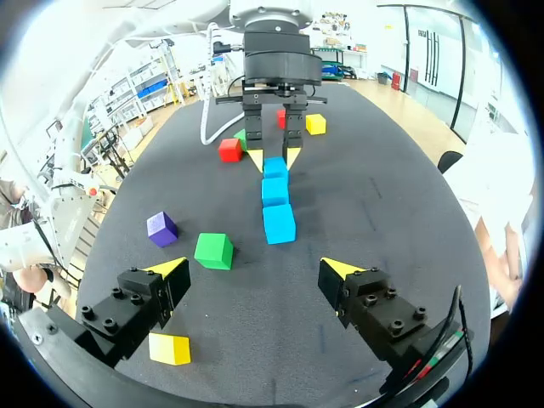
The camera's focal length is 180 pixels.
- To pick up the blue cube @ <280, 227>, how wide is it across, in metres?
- 0.029 metres
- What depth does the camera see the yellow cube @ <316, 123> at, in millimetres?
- 302 millimetres
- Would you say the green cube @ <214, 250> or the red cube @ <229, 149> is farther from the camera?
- the red cube
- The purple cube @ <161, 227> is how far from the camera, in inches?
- 7.5 inches
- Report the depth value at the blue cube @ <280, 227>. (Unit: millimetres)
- 172 millimetres
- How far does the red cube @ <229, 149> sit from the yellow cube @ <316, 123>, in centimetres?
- 16.5 centimetres
